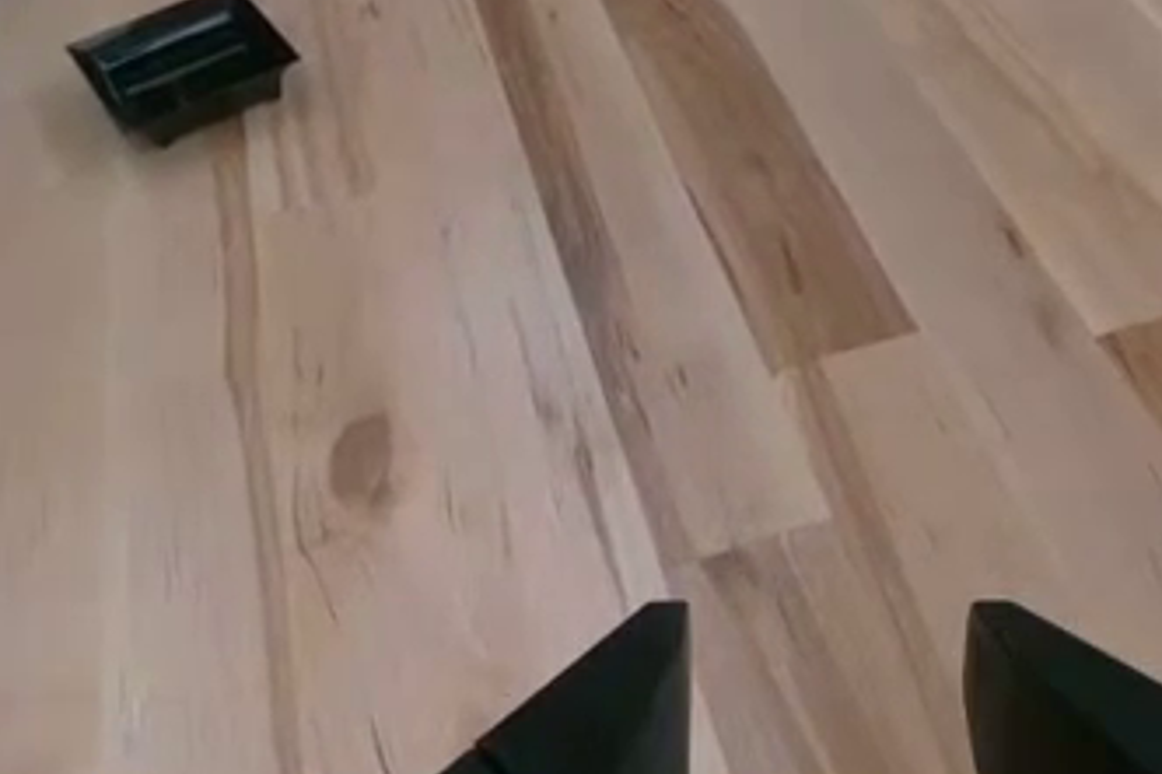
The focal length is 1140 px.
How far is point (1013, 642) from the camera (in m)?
0.094
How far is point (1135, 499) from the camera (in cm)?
27.8
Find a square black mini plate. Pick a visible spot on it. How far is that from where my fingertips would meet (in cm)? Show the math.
Where the fingertips would meet: pixel (847, 640), depth ~ 10.9 cm
Square black mini plate: pixel (190, 64), depth ~ 38.6 cm
Ahead = object depth - fingertip depth = 38.6 - 10.9 = 27.7 cm
Right of the fingertips ~ -19.8 cm
Down from the fingertips ~ -14.9 cm
Total distance = sqrt(ahead**2 + right**2 + down**2) = sqrt(27.7**2 + (-19.8)**2 + (-14.9)**2) = 37.2 cm
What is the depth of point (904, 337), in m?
0.312
